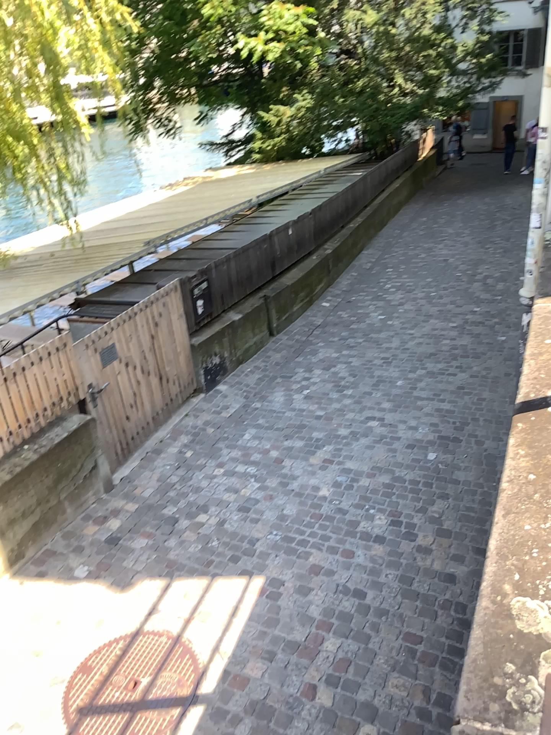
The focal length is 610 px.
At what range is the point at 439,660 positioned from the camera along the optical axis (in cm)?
315

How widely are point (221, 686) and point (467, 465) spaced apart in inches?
98.9

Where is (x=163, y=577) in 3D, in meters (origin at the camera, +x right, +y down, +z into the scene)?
(-0.73, 1.36, 3.94)

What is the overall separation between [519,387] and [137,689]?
2.43 m

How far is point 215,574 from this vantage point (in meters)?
3.93

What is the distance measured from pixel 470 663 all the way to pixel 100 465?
3.84 metres

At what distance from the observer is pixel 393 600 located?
3562 millimetres

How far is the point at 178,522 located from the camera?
4430 mm

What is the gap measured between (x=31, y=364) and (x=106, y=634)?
1.80 m

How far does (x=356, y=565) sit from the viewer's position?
3.86 metres

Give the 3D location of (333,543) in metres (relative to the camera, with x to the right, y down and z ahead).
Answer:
(0.38, 1.19, 4.09)

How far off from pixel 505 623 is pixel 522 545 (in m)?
0.26

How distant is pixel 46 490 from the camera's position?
13.9 ft

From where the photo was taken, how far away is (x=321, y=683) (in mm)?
3104

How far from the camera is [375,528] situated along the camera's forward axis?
4.17 meters

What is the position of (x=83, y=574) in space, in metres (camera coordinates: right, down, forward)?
(-1.27, 1.37, 4.00)

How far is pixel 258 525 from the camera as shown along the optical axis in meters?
4.33
